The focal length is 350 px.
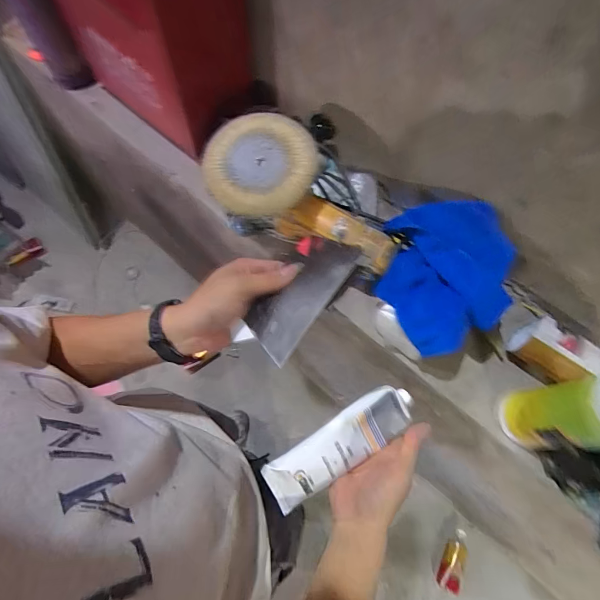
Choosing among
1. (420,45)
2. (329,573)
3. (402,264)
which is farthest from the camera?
(402,264)

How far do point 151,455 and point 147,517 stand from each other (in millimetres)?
62

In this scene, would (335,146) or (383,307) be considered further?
(335,146)

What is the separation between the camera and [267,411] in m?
1.329

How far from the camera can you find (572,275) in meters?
0.538

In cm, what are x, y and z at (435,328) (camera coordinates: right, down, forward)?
(20.4, 4.3, 53.4)

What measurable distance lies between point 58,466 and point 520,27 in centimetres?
58.0

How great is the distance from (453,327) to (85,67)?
2.681 ft

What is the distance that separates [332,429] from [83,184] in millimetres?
1264

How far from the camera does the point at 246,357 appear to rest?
1.383 meters

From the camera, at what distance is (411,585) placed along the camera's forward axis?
1.173m

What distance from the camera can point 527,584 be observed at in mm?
1088

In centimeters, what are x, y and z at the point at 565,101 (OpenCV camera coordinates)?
(29.7, -22.3, 39.7)

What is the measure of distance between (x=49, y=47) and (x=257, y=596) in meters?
0.953

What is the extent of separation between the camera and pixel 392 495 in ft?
1.177

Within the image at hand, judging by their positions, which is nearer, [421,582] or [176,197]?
[176,197]

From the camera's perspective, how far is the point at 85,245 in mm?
1460

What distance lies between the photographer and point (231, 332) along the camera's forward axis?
350 mm

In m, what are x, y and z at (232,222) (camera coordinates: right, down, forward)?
(-0.127, -0.145, 0.662)

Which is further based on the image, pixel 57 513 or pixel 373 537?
pixel 373 537

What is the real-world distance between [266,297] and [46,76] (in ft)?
2.521

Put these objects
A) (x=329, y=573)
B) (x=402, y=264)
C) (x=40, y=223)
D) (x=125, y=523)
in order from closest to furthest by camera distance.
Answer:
(x=125, y=523) → (x=329, y=573) → (x=402, y=264) → (x=40, y=223)

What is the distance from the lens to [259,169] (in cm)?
52.7
